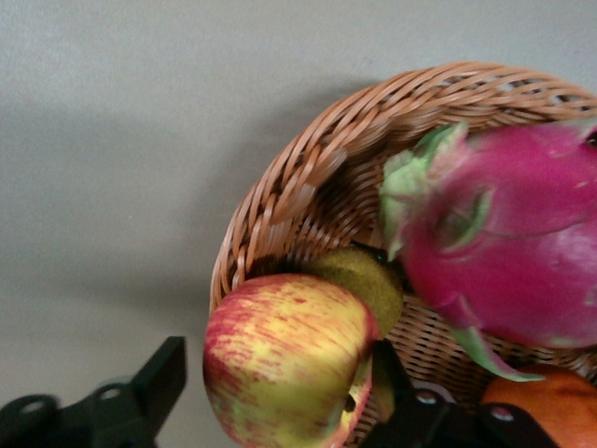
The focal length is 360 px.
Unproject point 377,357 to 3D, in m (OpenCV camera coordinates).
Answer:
(0.030, 0.050, 0.141)

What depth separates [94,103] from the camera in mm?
199

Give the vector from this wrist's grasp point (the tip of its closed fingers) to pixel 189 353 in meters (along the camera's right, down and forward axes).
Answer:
(-0.066, 0.024, 0.083)

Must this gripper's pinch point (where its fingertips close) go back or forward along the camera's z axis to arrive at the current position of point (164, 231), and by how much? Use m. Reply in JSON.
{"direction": "forward", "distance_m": 0.059}

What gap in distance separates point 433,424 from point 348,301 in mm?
52

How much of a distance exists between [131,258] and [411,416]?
18.9cm

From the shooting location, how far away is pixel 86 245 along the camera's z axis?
0.219 m

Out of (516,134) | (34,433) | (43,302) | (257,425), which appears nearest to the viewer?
(34,433)

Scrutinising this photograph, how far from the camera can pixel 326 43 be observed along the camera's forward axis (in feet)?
0.676

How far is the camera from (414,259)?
0.516 feet

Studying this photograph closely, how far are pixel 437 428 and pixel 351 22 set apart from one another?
0.203 metres

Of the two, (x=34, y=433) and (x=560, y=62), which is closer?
(x=34, y=433)

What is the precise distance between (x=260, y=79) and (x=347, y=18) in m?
0.060

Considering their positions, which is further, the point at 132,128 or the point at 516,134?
the point at 132,128

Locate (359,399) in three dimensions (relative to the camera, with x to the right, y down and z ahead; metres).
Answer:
(0.021, 0.063, 0.133)

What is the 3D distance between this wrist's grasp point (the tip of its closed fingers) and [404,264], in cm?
7.4

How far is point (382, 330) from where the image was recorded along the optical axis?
186 millimetres

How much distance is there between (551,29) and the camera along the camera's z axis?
0.220 metres

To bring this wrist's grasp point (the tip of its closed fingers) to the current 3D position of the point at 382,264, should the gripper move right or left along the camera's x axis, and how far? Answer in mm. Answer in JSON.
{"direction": "right", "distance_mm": 52}

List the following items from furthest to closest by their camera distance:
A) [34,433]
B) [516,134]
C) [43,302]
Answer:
[43,302], [516,134], [34,433]

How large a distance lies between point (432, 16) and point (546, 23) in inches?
2.89

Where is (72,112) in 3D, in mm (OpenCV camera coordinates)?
(-127, -64, 199)

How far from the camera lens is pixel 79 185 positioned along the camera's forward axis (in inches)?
8.25

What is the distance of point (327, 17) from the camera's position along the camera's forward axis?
0.202 meters

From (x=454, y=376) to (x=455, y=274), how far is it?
14.8 cm

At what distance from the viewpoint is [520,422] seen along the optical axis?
0.317 ft

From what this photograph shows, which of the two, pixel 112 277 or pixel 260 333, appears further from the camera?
pixel 112 277
